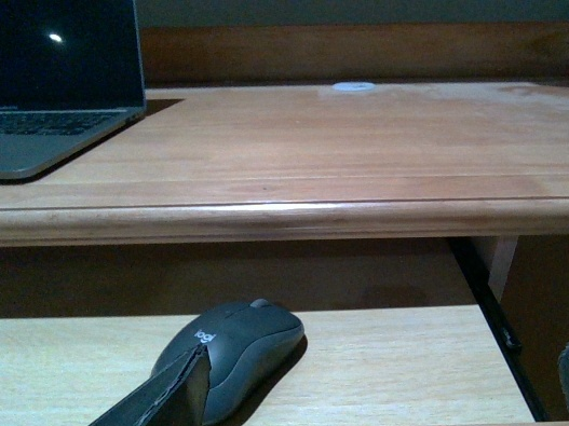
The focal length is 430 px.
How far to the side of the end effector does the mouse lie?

Left: 66 mm

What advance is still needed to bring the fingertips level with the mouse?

93 mm

